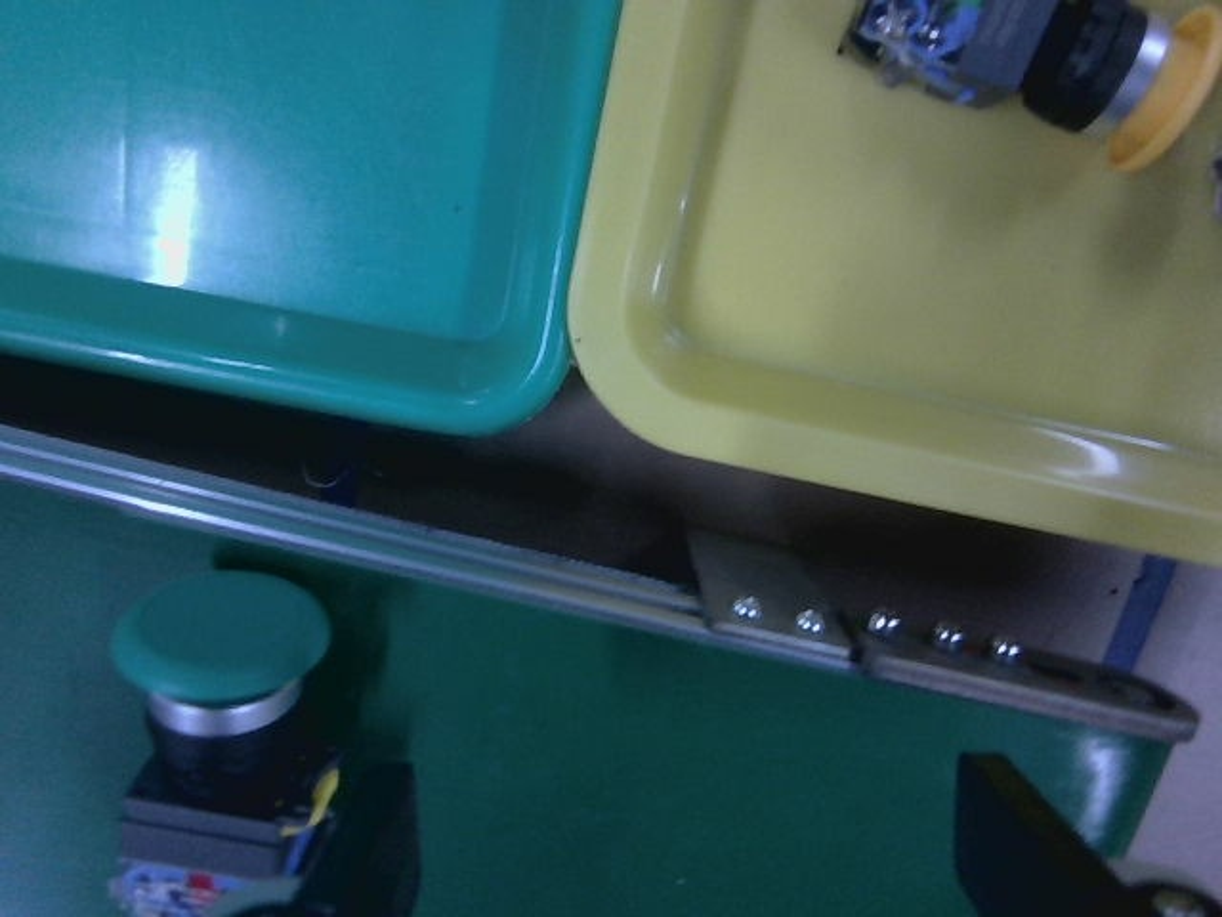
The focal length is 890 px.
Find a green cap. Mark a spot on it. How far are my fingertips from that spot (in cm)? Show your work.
Where the fingertips would meet: pixel (680, 778), depth ≈ 16.0 cm
Green cap: pixel (218, 639), depth ≈ 18.4 cm
Ahead = object depth - fingertip depth = 18.4 - 16.0 = 2.4 cm
Right of the fingertips ≈ -9.4 cm
Down from the fingertips ≈ -2.0 cm
Distance = √(ahead² + right² + down²) = √(2.4² + (-9.4)² + (-2.0)²) = 9.9 cm
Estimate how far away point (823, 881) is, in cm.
20.5
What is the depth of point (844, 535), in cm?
26.0
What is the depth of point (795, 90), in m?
0.227
